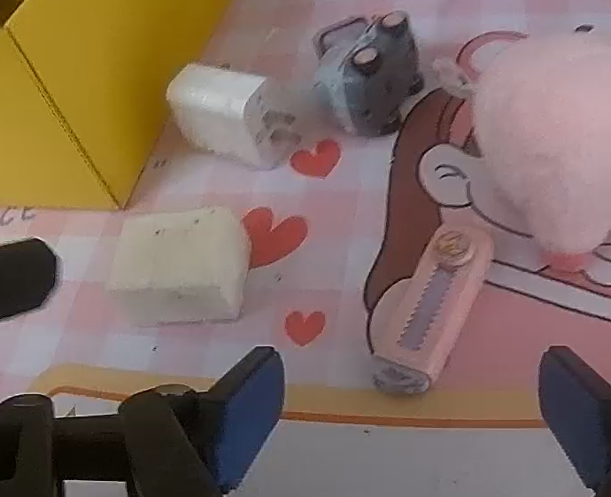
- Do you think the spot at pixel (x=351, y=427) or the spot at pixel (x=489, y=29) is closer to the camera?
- the spot at pixel (x=351, y=427)
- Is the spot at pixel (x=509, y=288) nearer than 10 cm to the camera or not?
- no
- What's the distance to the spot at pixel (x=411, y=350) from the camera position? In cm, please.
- 23.4 cm
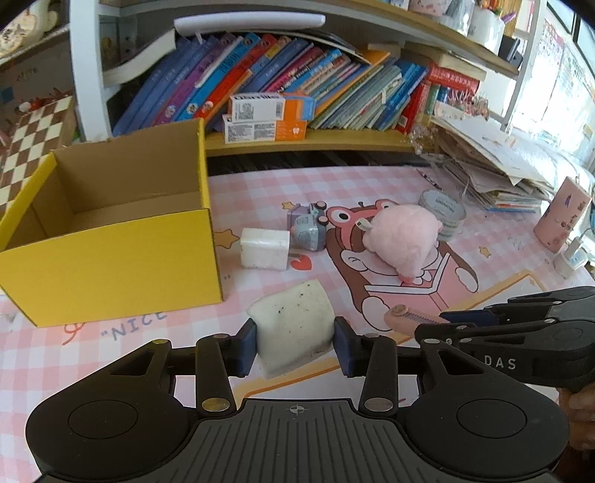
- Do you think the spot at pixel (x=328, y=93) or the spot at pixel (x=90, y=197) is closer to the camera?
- the spot at pixel (x=90, y=197)
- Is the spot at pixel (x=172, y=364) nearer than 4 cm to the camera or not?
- no
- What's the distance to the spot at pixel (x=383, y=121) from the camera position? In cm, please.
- 57.1 cm
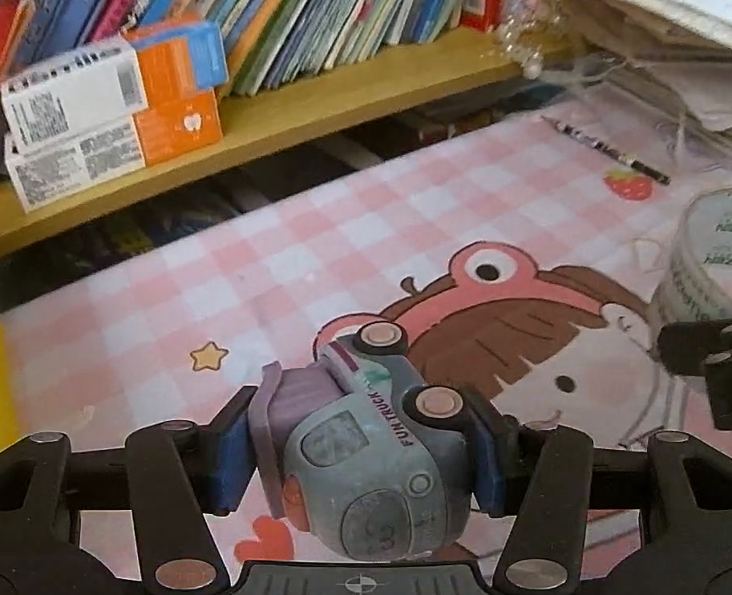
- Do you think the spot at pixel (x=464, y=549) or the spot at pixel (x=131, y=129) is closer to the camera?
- the spot at pixel (x=464, y=549)
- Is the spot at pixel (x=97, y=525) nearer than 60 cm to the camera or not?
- yes
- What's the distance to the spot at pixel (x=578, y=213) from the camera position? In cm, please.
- 37.5 cm
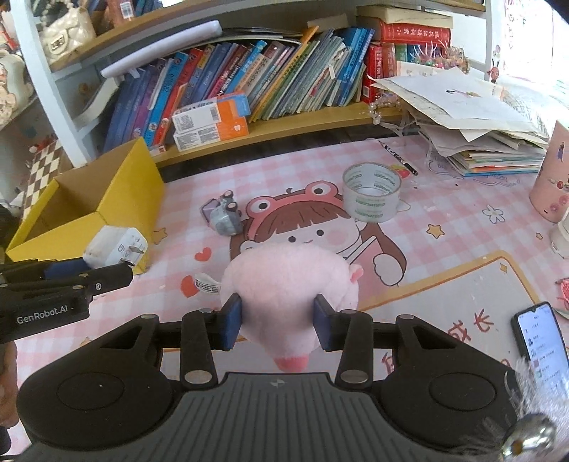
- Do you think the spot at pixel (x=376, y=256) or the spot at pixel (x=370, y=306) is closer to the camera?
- the spot at pixel (x=370, y=306)
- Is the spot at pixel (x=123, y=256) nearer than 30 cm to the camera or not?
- yes
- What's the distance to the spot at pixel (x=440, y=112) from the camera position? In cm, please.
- 28.2 cm
